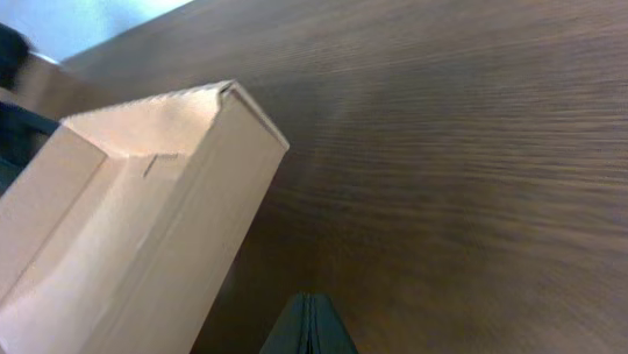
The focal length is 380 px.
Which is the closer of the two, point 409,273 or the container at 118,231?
point 409,273
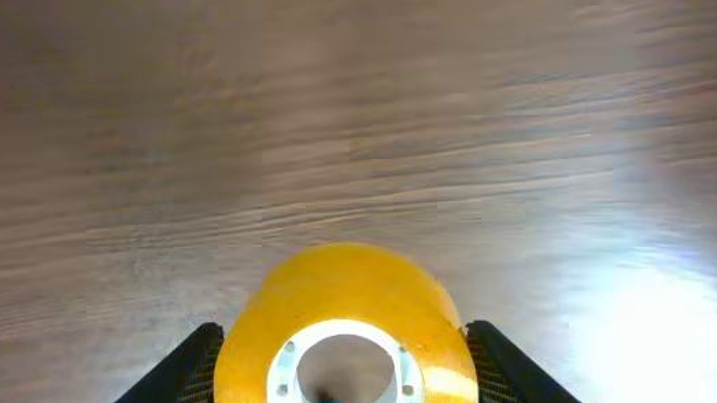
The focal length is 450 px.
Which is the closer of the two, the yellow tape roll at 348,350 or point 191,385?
point 191,385
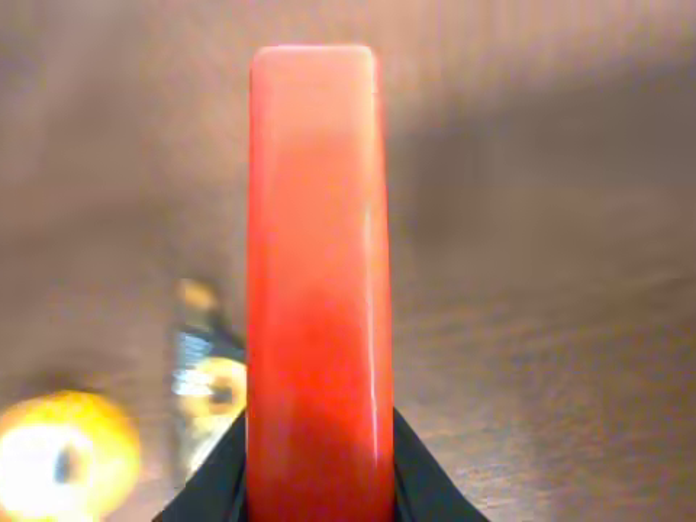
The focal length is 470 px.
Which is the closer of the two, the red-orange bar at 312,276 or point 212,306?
red-orange bar at 312,276
